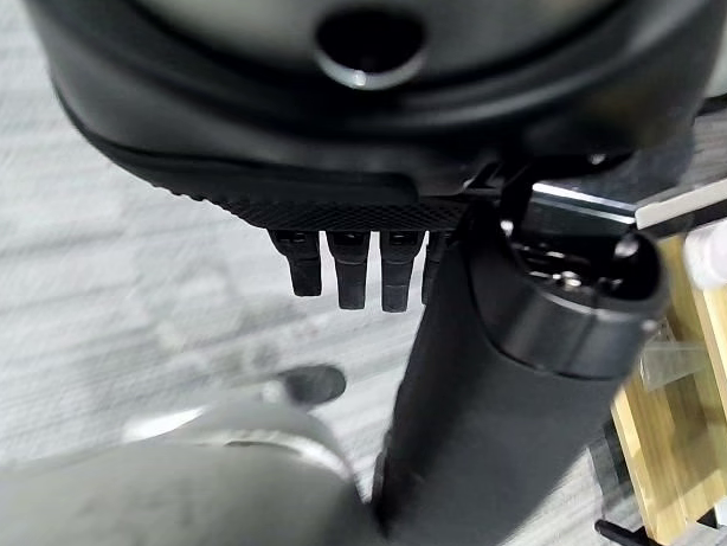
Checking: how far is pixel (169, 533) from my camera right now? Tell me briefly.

83 millimeters or so.

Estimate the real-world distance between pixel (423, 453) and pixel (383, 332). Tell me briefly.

About 535 millimeters.

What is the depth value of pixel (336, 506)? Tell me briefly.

Roughly 91 millimeters.

